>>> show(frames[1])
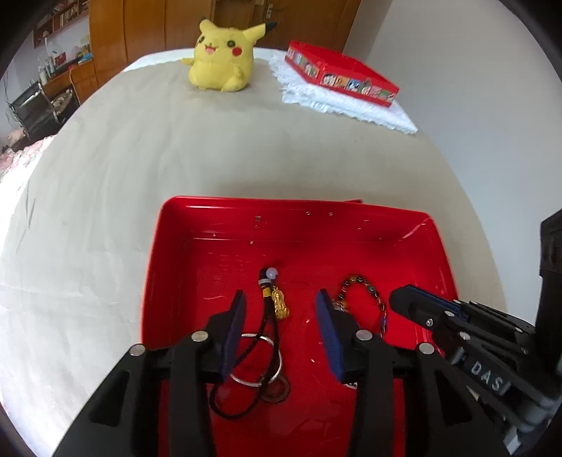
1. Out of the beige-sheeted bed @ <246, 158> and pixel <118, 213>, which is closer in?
pixel <118, 213>
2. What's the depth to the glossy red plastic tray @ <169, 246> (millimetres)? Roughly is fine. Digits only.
146
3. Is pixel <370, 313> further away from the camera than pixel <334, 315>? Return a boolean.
true
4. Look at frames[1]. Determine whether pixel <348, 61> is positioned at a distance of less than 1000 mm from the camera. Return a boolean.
true
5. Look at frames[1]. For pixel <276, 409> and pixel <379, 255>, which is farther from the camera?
pixel <379, 255>
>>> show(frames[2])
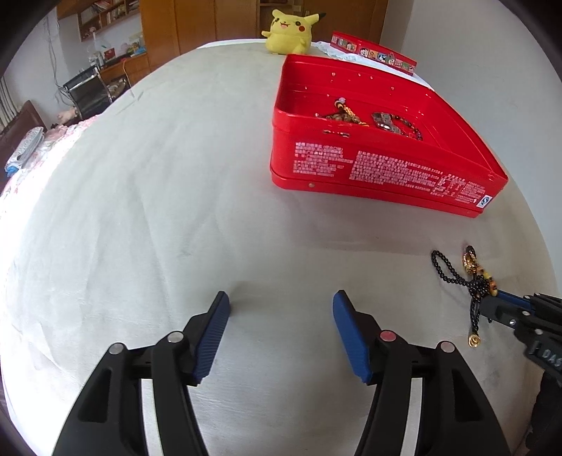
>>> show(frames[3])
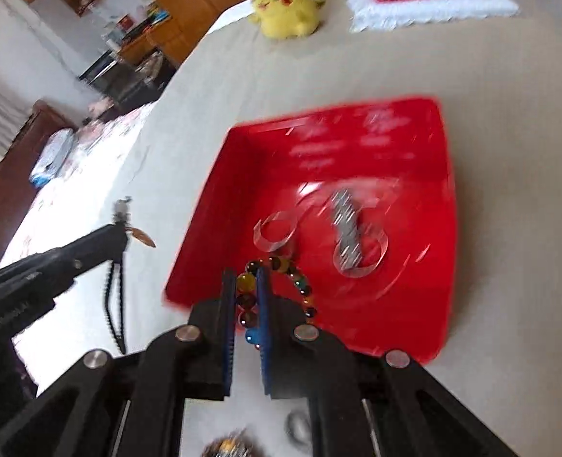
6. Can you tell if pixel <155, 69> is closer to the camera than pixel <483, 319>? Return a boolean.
false
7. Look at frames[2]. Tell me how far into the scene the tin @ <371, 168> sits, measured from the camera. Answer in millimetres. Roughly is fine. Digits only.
145
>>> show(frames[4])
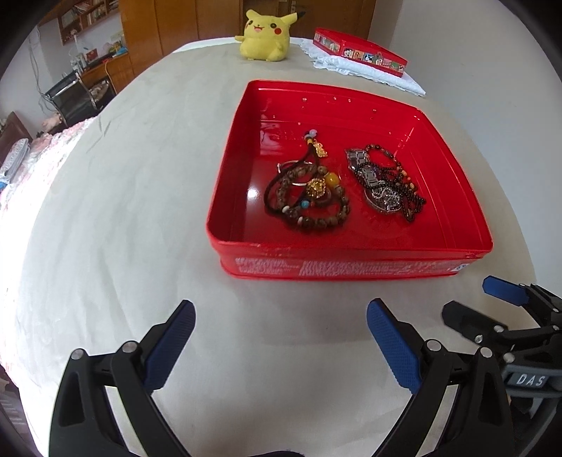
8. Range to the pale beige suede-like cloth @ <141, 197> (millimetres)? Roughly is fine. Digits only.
207
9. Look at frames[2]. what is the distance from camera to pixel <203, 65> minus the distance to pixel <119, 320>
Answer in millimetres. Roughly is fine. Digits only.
273
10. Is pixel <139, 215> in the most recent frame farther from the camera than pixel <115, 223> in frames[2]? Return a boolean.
true
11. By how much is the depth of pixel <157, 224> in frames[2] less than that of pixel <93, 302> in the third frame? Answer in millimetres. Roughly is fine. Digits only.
286
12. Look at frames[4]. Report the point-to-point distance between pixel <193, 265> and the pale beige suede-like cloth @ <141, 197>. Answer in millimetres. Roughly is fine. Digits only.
114
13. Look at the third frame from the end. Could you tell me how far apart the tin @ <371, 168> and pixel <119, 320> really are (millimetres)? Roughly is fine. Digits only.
214
